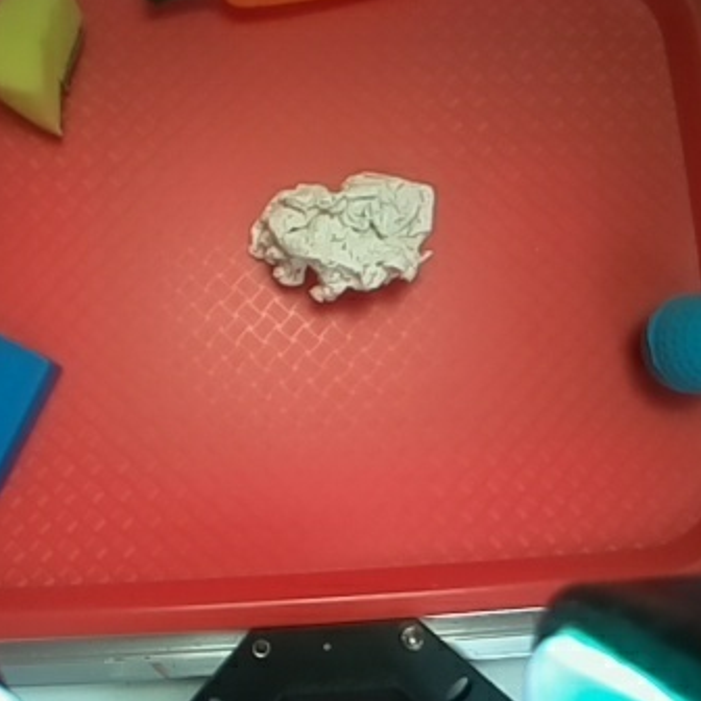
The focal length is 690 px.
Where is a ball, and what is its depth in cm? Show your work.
Pixel: (697, 341)
Opposite edges: (698, 293), (698, 395)
Size in the image = 395 − 293 = 102 px
True size ≈ 4.0 cm
Depth = focal length × true size / size in the image = 690 × 4.0 / 102 = 27.1 cm
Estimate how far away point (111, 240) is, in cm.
28.5
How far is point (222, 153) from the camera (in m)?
0.288
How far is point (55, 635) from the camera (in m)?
0.265
